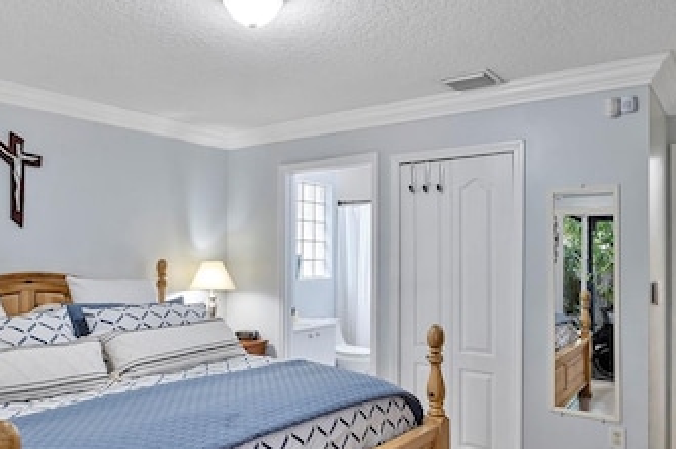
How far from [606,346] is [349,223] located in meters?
3.20

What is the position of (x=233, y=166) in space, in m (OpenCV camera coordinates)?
(-0.89, -0.48, 4.84)

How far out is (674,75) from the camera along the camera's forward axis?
3.42 meters

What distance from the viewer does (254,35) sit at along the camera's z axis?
107 inches

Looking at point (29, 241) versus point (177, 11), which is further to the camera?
point (29, 241)

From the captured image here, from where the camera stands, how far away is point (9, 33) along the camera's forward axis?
2.57 meters

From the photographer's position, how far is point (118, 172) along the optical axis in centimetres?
396

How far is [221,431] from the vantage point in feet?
6.09

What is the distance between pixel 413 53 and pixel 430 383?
63.9 inches

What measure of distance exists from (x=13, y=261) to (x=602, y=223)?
11.0ft

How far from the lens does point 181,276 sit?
438cm

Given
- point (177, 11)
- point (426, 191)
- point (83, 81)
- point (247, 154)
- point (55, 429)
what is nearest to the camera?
point (55, 429)

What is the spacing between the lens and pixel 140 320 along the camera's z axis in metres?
3.15

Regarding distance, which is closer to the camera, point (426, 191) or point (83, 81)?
point (83, 81)

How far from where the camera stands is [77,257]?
3674 mm

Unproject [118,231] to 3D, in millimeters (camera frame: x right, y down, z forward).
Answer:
(-1543, 51, 3941)

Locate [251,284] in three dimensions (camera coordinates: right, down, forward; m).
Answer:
(-0.71, 0.48, 4.65)

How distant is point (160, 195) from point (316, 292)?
215 centimetres

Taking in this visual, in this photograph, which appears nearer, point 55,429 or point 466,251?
point 55,429

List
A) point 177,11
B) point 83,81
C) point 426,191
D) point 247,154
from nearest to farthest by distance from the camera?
point 177,11 < point 83,81 < point 426,191 < point 247,154

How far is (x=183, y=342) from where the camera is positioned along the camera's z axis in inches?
117

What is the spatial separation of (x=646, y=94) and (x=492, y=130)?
802 millimetres

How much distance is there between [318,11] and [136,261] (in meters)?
2.37
